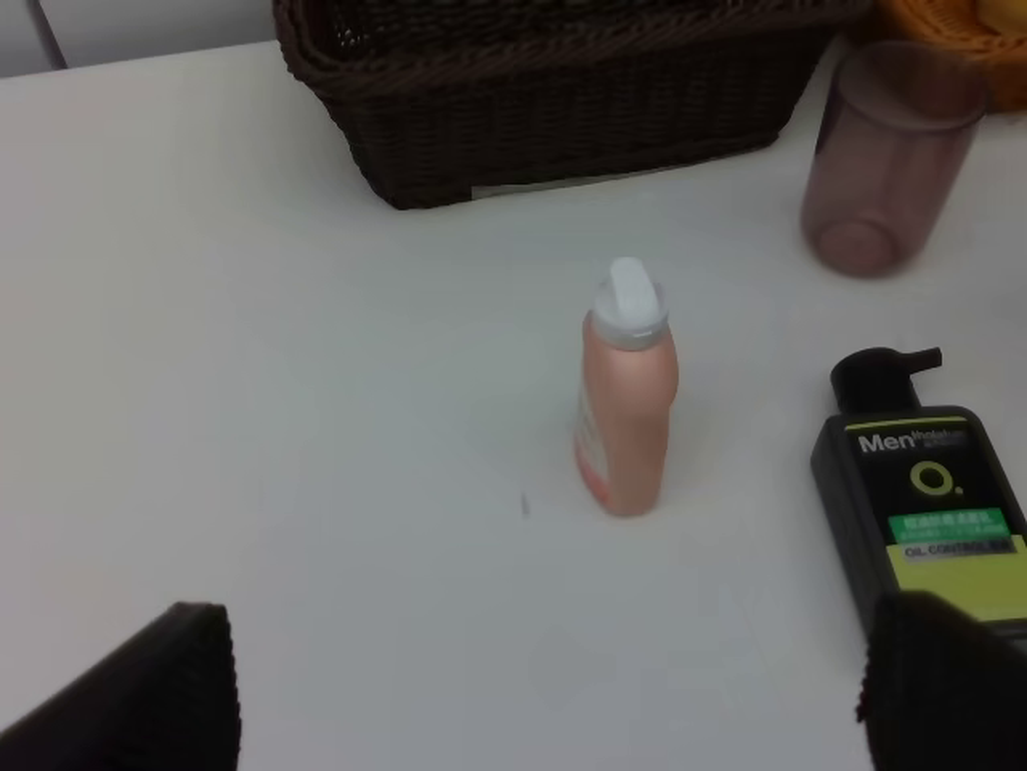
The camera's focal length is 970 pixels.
Compute the norm of the vector from the pink white-capped bottle located at <628, 402> to the dark basket located at <562, 81>. In cm, please. Answer: I get 19.6cm.
How long is the cup located at <884, 163> at its longest point? In cm, please. Answer: Around 11.1cm long.
Given the cup located at <884, 163> and the pump bottle located at <921, 516>, return the one closer to the camera. Answer: Should be the pump bottle.
